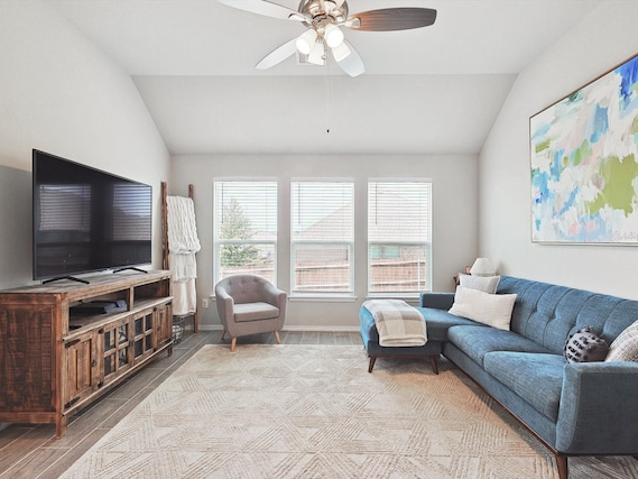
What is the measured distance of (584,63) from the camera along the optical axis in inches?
113

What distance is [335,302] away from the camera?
16.4ft

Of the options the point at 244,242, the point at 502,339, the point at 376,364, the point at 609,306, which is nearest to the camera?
the point at 609,306

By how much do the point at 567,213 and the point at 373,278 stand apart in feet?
8.43

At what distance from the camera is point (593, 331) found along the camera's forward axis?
2.35m

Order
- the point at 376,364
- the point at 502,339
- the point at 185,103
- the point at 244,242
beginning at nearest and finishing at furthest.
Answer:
1. the point at 502,339
2. the point at 376,364
3. the point at 185,103
4. the point at 244,242

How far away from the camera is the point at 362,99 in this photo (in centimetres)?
425

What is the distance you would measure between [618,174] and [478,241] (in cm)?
256

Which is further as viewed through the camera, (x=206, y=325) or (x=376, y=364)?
(x=206, y=325)

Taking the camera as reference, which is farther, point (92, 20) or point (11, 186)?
point (92, 20)

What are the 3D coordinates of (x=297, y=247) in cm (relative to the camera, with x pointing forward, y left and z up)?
(509, 30, -11)

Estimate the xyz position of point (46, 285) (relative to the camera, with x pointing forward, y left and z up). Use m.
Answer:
(2.53, 1.93, -0.32)

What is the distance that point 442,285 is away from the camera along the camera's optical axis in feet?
16.5

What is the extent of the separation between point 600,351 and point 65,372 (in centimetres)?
331

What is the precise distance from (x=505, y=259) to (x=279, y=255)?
2.88m

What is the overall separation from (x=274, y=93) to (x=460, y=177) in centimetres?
278

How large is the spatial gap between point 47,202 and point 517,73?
4574 millimetres

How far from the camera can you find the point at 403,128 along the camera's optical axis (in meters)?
4.62

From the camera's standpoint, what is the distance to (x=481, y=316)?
135 inches

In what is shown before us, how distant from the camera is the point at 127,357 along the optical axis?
3.06 meters

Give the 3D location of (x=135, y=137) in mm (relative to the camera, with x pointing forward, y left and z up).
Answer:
(4089, 2106, 1169)

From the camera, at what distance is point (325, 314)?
16.4ft

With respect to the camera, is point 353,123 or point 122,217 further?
point 353,123
